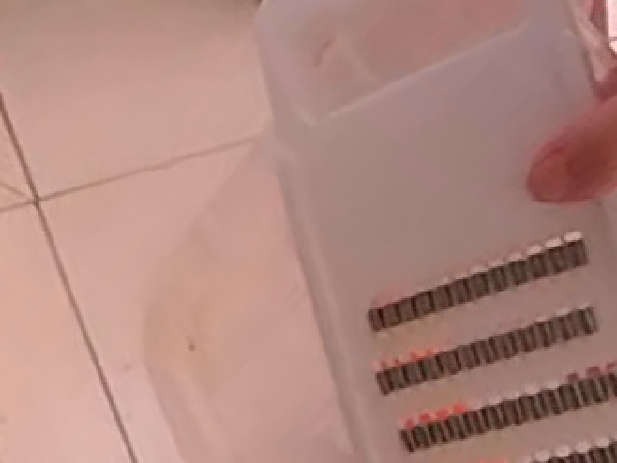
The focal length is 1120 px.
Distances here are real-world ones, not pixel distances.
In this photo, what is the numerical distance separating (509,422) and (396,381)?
38 mm

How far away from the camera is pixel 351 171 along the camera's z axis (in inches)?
14.66

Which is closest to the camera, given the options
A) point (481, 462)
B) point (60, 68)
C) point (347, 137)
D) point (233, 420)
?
point (481, 462)

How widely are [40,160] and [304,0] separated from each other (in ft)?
1.742

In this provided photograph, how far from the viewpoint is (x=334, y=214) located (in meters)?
0.373

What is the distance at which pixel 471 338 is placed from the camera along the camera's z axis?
34.4cm

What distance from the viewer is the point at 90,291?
0.766m

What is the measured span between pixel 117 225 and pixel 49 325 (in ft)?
0.341

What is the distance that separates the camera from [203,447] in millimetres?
481

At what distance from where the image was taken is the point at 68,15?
104.7cm

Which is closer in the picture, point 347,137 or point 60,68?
point 347,137

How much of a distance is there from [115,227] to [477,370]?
51.2 centimetres

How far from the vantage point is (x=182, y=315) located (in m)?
0.478

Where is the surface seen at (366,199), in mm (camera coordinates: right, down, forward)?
(19, -10, 368)

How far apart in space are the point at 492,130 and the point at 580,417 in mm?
92

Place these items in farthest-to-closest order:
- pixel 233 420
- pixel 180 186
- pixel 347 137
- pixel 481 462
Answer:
pixel 180 186 > pixel 233 420 > pixel 347 137 > pixel 481 462

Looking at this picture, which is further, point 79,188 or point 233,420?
point 79,188

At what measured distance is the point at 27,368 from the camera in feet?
2.348

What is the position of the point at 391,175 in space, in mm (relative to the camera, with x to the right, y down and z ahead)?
(27, -18, 366)

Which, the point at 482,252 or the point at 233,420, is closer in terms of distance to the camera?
the point at 482,252

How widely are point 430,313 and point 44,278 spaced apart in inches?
19.07

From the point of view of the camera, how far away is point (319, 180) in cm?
37.7

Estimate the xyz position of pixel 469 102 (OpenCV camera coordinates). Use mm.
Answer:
(51, -41, 359)
